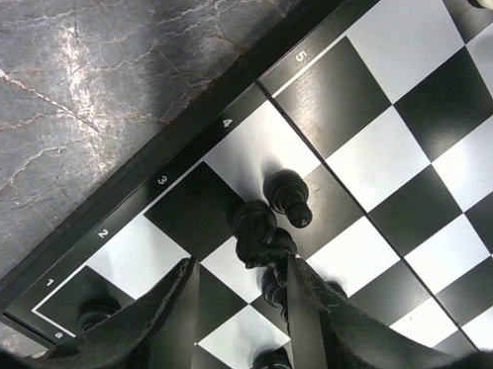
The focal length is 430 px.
Input: Hit the board located at [384, 105] sideways toward the nearest side edge of the frame. Which way is that, right or left?
[A] left
[B] right
Output: [B]
Input: Pushed sideways the short way to the frame's border, which border does the board located at [384, 105] hit, left or right?
[A] right
[B] left
Output: [A]
